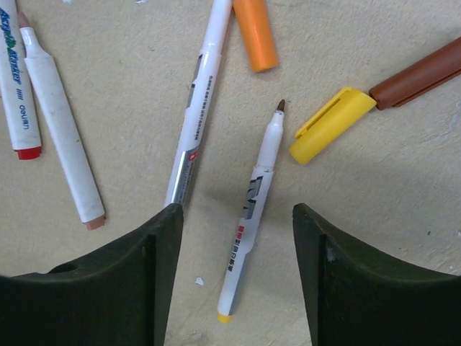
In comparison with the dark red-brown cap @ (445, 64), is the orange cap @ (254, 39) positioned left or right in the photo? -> left
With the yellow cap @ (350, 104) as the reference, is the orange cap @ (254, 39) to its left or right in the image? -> left
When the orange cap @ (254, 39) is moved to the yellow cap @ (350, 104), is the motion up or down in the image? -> down
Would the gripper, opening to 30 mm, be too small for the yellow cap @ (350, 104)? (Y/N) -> N
